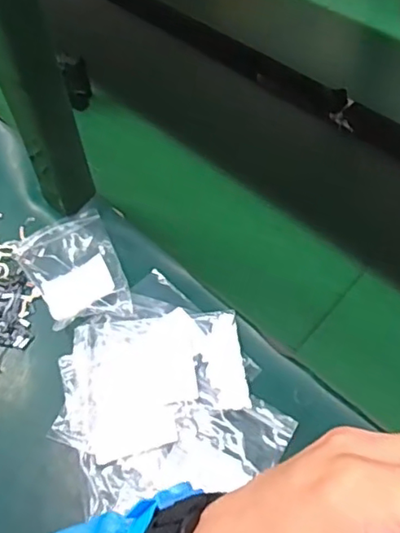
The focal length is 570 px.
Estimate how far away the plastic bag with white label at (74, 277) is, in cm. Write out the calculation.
Edges: (81, 212), (125, 315)
Physical size: about 11.5 cm
Size in pixels = sqrt((125 - 81)^2 + (315 - 212)^2) = 112 px
Distance = focal length * physical size / size in pixels = 570 * 11.5 / 112 = 58.5 cm
